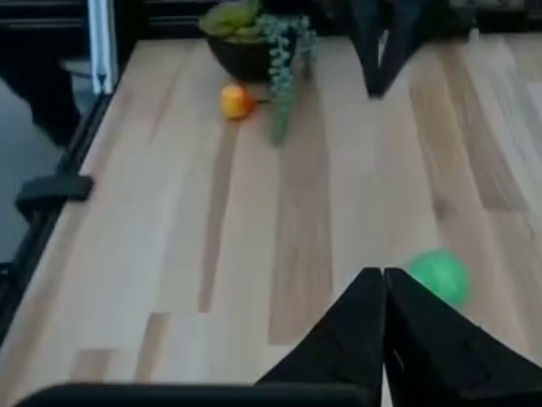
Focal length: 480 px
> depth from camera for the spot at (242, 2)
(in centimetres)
50.0
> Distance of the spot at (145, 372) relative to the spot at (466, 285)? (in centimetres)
23.2
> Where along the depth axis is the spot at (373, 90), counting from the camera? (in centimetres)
27.4
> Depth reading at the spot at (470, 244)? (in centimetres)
36.8
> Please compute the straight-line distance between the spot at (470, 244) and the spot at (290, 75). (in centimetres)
28.3
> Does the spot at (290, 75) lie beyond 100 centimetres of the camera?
No
